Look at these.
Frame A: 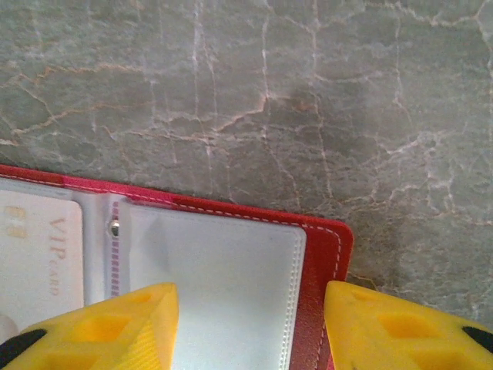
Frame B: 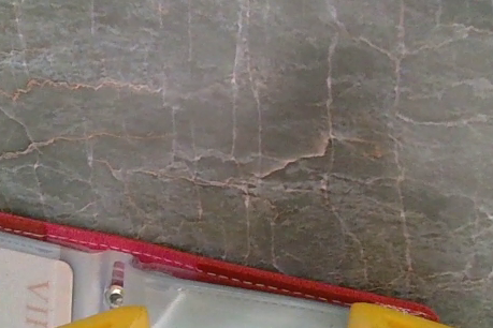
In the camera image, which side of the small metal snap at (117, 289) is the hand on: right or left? Right.
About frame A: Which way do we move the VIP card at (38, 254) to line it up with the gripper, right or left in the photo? Right.
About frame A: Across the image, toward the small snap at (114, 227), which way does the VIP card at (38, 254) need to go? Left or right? Right.
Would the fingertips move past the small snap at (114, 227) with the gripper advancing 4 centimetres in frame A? Yep.
